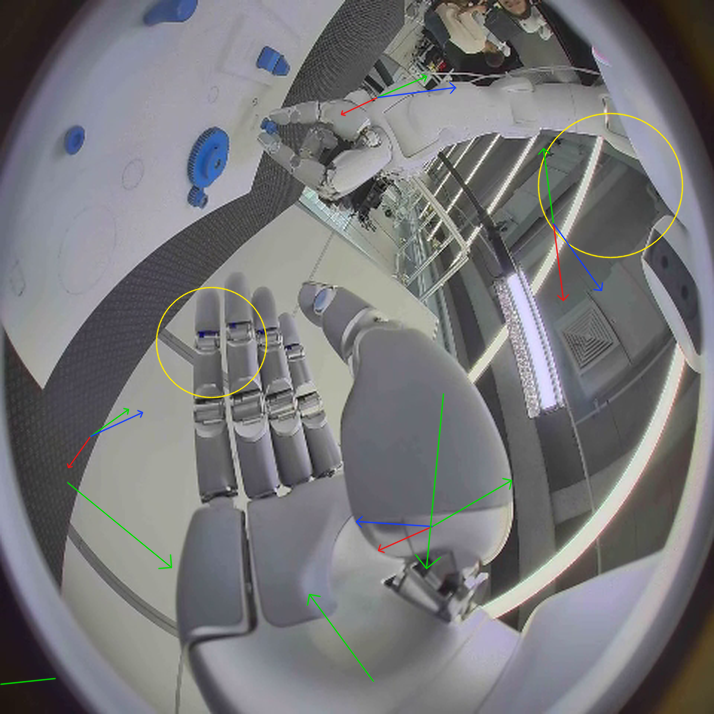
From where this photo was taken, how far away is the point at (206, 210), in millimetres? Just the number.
210
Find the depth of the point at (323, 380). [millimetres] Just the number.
1162
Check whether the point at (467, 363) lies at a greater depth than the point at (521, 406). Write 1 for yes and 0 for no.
1
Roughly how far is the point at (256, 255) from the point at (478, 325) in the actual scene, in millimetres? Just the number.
2474
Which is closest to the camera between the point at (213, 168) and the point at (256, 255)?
point at (213, 168)
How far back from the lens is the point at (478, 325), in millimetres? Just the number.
2193
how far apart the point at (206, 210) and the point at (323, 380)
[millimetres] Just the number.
996
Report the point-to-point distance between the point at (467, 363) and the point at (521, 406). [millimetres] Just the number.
822
